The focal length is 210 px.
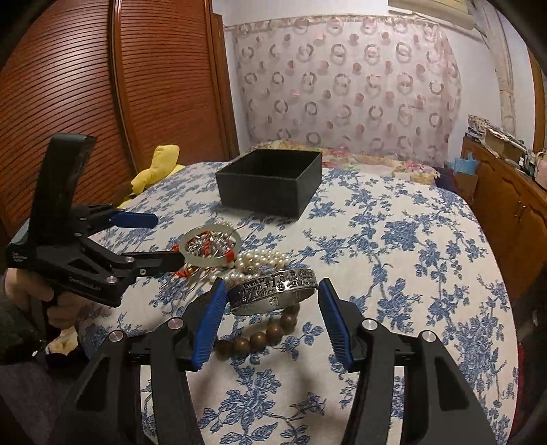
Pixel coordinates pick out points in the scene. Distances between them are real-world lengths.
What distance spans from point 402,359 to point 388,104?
7.088ft

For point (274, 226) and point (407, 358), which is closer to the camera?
point (407, 358)

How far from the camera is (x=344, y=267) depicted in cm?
20.4

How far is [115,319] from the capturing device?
166 millimetres

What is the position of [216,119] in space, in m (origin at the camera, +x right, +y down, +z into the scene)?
(-0.379, -0.753, 1.250)

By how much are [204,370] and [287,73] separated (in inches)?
91.35

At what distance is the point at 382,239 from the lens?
0.23m

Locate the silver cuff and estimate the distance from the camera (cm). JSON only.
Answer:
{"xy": [272, 291], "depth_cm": 11.2}

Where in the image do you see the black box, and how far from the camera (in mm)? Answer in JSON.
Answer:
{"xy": [270, 185], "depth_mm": 264}

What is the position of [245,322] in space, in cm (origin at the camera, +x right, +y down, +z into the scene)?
(-2.3, 7.8, 16.6)

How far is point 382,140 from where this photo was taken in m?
1.74

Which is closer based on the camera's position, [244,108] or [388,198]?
[388,198]

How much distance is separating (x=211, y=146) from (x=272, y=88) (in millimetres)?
1173

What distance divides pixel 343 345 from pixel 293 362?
83 mm

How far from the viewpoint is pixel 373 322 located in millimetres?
74

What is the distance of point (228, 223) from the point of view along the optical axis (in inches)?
11.26

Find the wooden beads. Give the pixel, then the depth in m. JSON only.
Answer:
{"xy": [263, 337], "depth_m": 0.144}

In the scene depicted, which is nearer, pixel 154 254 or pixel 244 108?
pixel 154 254

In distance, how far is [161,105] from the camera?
2.724 ft

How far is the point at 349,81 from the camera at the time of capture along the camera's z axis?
60.17 inches
